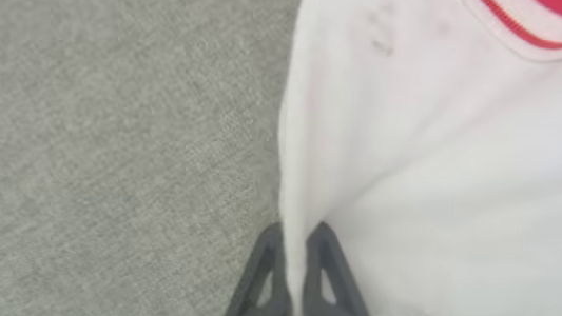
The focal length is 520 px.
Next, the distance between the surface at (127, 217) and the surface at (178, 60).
0.053 m
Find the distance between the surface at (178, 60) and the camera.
0.172 m
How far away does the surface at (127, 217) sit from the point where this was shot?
0.160 m
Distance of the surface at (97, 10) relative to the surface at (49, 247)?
0.080 m
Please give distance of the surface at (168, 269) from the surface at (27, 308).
0.045 m
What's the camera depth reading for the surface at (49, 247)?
0.162 m
